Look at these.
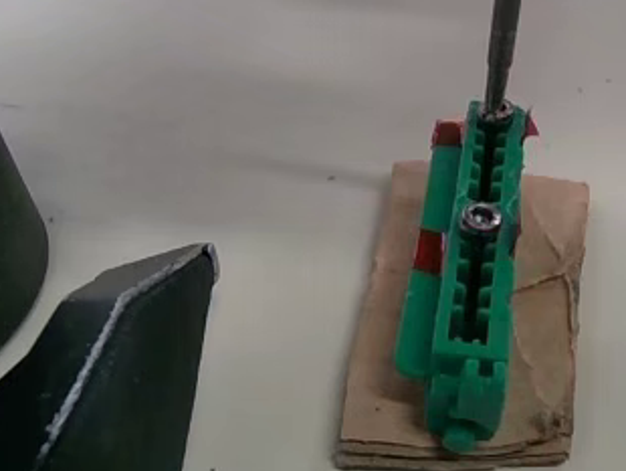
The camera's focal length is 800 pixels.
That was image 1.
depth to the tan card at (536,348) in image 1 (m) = 0.099
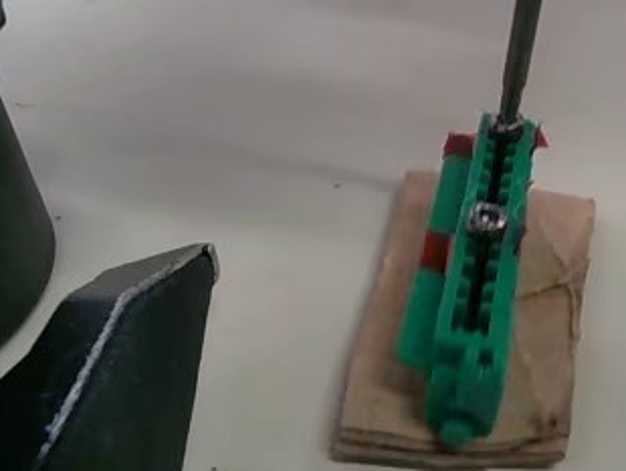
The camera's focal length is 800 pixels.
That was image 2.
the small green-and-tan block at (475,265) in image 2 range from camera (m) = 0.097
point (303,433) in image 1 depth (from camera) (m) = 0.100
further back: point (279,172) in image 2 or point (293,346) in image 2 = point (279,172) in image 2
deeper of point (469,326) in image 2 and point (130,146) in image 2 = point (130,146) in image 2
